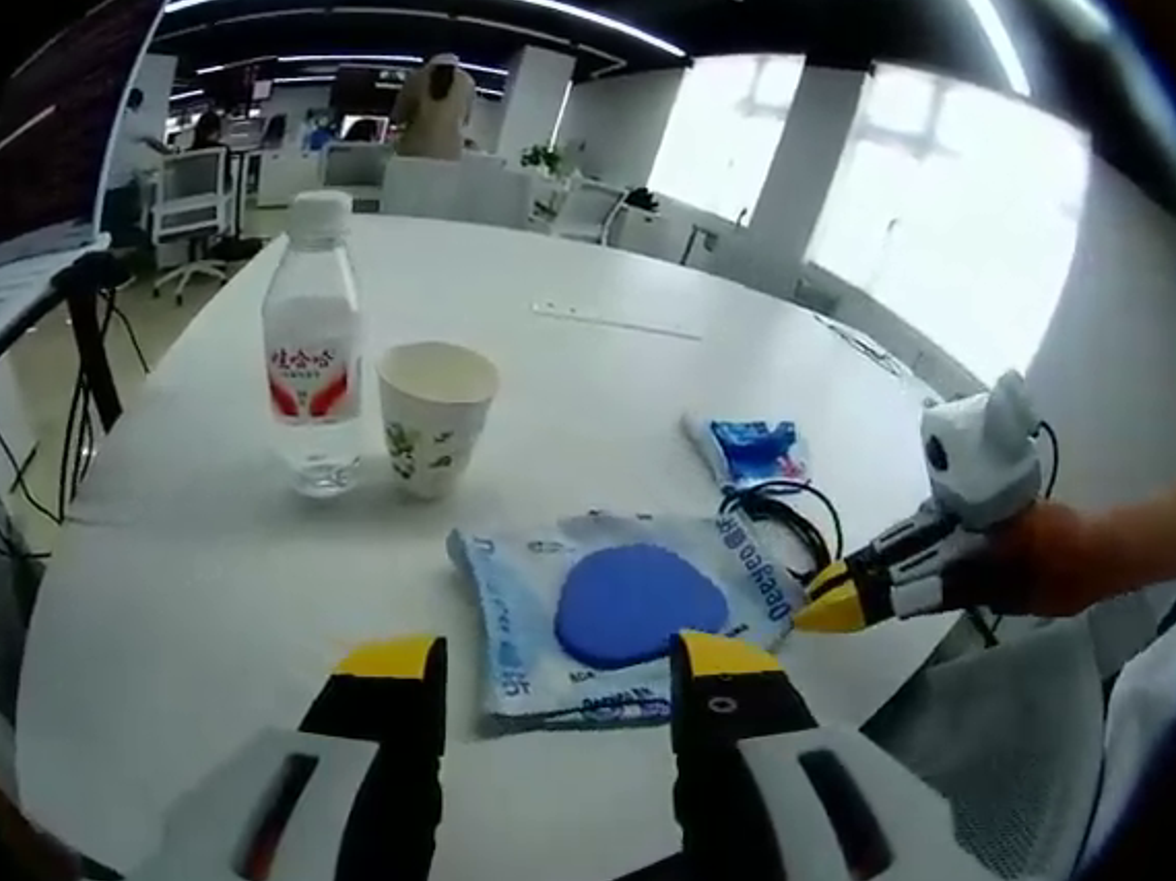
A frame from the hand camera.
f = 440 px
Prompt: The paper cup doesn't move. Which way, right or left, does the blue tissue pack need to travel in the image to reach it?
Response: Left.

Prompt: Moving the paper cup horizontally to reach the thin pale strip: right or left?
Response: Right.

Prompt: To end up at the thin pale strip, does the blue tissue pack have to move farther from the camera or closer to it?
Response: Farther.

